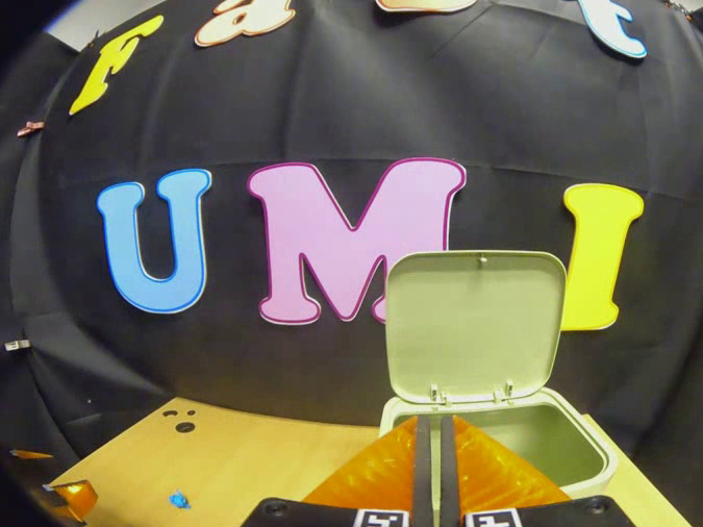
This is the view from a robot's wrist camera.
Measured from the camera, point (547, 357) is 30.8 centimeters away.
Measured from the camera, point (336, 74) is 47.8 centimeters away.
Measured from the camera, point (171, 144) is 53.8 centimeters away.
